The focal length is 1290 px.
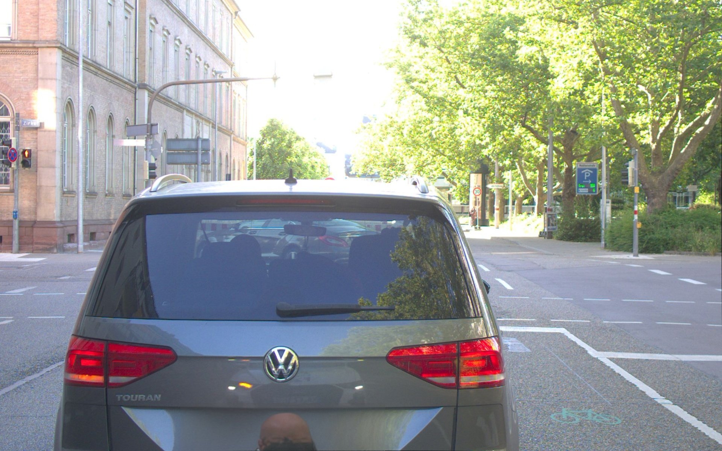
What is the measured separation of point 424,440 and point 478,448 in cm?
19

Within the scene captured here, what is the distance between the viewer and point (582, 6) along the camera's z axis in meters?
41.2

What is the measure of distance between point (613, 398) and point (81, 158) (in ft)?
102

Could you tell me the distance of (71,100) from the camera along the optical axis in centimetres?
3716

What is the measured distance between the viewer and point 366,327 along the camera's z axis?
14.5 feet

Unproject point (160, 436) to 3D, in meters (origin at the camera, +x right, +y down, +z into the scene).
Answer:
(-0.68, 0.73, 4.41)

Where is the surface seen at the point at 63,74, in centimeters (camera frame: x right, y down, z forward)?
(-845, -415, 3691)

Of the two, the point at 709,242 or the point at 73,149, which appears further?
the point at 709,242

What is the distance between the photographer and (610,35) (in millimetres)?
43524

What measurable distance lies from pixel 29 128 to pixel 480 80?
32.1 meters

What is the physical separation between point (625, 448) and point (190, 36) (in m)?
51.0

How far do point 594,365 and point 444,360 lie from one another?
8.48 metres

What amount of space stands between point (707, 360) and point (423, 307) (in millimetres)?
9567

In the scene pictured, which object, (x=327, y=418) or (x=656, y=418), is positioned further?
(x=656, y=418)

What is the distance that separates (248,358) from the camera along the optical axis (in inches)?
172

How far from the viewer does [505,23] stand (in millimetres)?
58507

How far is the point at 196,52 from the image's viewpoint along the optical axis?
60.0 metres

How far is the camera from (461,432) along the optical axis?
14.7ft

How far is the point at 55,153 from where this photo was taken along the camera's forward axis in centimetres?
3696

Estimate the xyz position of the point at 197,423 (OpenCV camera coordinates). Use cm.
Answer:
(-55, 69, 438)

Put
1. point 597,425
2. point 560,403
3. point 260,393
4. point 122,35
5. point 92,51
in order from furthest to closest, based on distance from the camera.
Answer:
point 122,35 > point 92,51 > point 560,403 > point 597,425 > point 260,393

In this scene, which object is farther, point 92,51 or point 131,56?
point 131,56

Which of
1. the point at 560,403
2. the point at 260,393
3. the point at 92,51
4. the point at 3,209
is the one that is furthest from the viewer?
the point at 92,51
